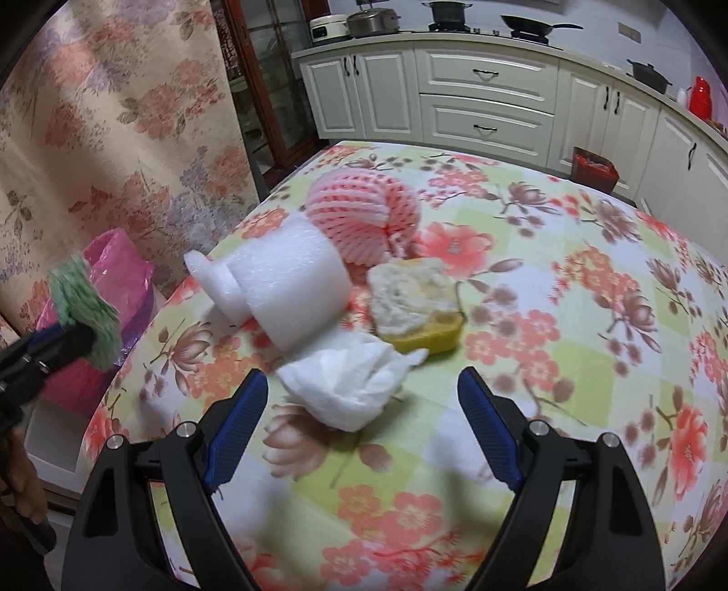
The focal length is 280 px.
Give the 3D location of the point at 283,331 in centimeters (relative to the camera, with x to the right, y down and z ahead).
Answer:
(-5.1, 2.1, 17.5)

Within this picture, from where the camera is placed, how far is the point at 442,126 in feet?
4.263

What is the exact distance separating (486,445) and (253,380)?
0.301 feet

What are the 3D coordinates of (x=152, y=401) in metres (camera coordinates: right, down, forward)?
(-0.189, 0.092, 0.187)

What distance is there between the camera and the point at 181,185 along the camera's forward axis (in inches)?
16.79

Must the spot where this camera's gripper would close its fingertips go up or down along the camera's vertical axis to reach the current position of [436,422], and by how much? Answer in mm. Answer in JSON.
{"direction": "down", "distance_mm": 35}

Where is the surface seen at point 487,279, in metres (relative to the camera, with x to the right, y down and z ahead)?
(0.097, -0.015, 0.203)

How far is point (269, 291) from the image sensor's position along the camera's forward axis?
0.157 metres

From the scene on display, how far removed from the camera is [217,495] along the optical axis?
0.137 m

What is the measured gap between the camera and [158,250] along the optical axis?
406 mm

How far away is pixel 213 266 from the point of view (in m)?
0.183

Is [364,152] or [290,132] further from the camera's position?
[290,132]

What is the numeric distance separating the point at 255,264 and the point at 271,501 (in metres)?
0.150

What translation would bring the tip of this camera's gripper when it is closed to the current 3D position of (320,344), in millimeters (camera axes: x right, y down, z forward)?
(-31, -5, 66)

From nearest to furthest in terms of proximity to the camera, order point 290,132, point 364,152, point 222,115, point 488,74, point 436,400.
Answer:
point 436,400, point 364,152, point 222,115, point 488,74, point 290,132

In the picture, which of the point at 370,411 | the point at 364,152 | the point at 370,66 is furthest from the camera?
the point at 370,66

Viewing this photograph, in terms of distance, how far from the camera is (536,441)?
2.52 inches

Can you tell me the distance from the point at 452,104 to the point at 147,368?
1.608m

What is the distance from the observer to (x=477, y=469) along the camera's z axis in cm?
12.7

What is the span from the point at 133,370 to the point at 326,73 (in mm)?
1800

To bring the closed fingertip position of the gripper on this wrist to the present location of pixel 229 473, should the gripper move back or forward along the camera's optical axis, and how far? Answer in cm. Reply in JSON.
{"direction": "back", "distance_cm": 5.9}

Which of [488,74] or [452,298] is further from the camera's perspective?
[488,74]

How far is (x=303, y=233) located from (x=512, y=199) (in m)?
0.225

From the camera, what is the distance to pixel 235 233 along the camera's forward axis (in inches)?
11.93

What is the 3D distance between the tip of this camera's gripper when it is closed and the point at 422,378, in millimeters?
55

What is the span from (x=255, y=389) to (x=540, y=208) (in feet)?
0.987
